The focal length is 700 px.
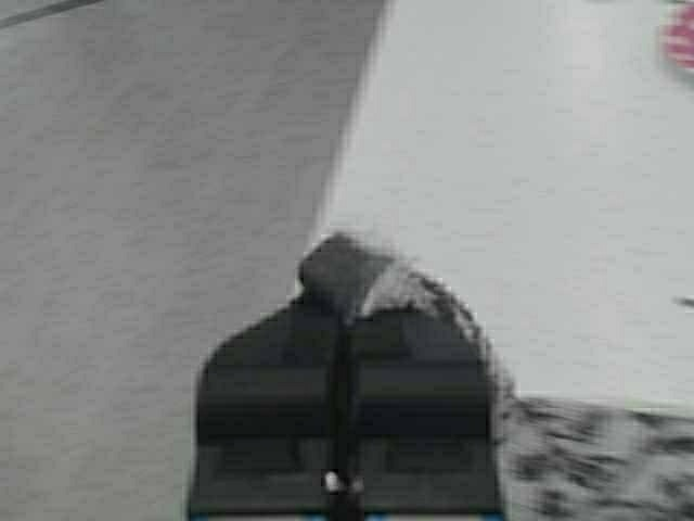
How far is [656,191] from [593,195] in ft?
0.135

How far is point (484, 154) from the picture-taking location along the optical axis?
1.835 ft

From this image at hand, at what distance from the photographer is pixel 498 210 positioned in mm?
501

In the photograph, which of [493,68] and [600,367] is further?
[493,68]

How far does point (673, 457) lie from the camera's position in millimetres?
330

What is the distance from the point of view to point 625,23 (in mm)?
666

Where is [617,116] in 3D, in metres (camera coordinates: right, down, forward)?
(0.194, -0.102, 0.550)

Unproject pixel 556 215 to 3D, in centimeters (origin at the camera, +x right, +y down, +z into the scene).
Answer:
(12.7, -2.1, 48.0)

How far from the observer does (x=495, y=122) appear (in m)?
0.592

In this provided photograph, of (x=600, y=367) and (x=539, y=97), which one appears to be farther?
(x=539, y=97)

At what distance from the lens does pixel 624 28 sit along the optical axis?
2.154 feet

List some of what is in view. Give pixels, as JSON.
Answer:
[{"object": "floor", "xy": [163, 218]}, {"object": "cloth", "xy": [592, 456]}]

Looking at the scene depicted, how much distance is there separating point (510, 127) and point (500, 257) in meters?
0.162

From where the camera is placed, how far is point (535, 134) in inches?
22.13

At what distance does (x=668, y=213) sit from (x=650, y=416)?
16.0 cm

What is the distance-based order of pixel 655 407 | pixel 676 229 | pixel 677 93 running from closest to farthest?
1. pixel 655 407
2. pixel 676 229
3. pixel 677 93

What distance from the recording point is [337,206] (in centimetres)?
56.0

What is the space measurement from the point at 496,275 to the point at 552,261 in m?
0.037
